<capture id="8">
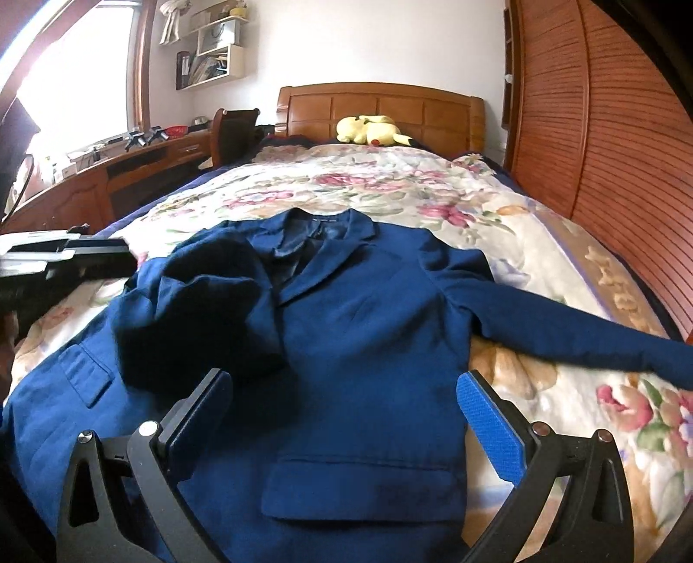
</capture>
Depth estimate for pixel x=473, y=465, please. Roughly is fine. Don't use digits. one hundred forty-seven millimetres
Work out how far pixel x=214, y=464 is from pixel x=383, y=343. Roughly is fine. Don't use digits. one hundred seventy-five millimetres
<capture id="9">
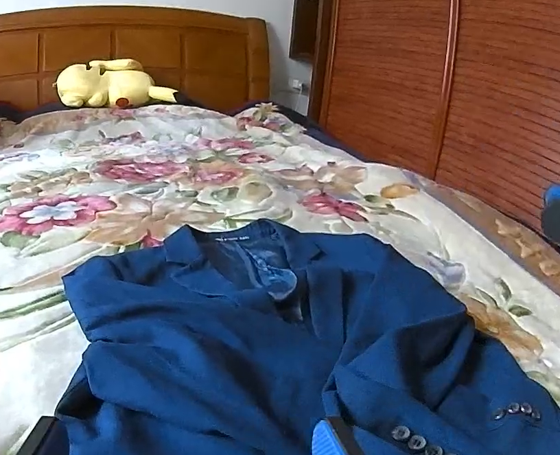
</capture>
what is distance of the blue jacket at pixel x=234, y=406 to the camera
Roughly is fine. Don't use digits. two hundred sixty-eight millimetres
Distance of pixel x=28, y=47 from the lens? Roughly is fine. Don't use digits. one thousand four hundred thirteen millimetres
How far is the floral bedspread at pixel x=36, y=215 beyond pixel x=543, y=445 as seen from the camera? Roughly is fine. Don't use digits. three hundred twenty-seven millimetres
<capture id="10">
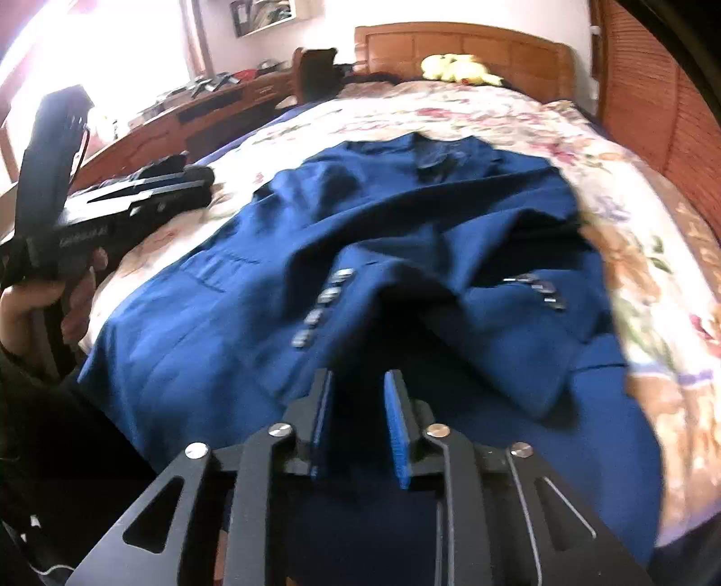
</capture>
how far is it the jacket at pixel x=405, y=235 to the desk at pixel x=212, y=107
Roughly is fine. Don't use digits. one thousand five hundred ten millimetres
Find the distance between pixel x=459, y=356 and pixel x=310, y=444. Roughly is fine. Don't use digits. one hundred fifteen millimetres
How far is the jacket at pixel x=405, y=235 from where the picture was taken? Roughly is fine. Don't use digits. two hundred twenty-eight millimetres
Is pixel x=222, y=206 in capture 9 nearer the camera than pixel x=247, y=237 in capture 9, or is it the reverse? pixel x=247, y=237 in capture 9
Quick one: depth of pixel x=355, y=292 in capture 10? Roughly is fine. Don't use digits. one hundred fifty-two millimetres
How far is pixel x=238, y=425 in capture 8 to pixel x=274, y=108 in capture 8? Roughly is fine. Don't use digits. two thousand seventy millimetres
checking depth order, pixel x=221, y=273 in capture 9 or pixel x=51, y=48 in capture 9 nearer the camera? pixel x=221, y=273 in capture 9
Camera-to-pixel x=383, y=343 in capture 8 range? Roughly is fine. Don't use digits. two hundred thirty-nine millimetres
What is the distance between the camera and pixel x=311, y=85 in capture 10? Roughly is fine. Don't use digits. one thousand sixty-six millimetres
